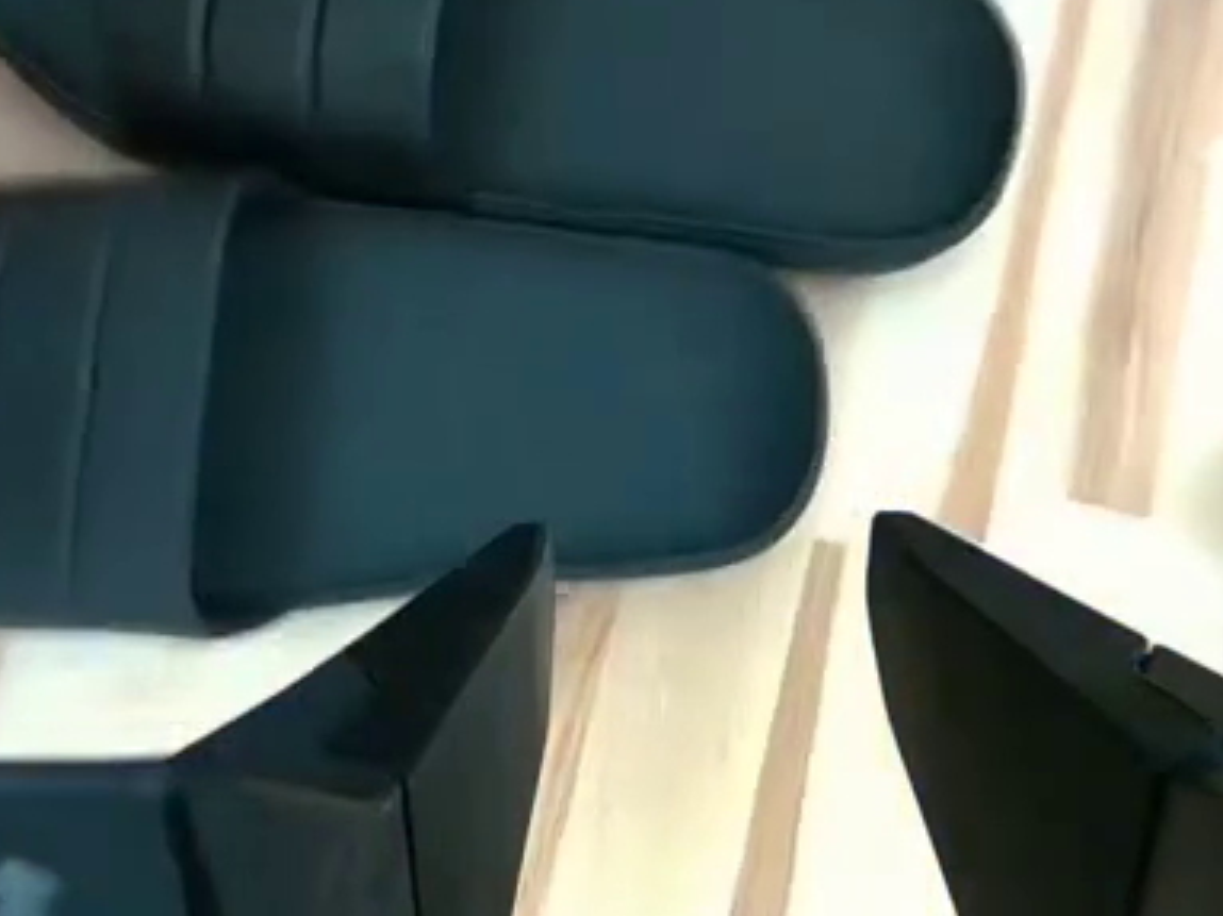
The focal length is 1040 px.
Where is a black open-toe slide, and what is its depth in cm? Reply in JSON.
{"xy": [167, 403], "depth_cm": 19.3}
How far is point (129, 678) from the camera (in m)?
0.241
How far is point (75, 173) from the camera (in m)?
0.252
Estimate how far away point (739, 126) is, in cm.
24.9
